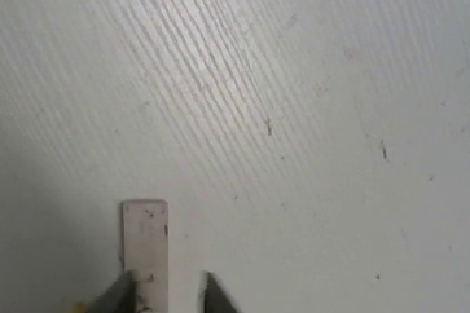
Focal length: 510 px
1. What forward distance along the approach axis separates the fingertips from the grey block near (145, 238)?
Roughly 61 millimeters ahead of the tips.
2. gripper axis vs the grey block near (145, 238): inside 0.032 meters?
no
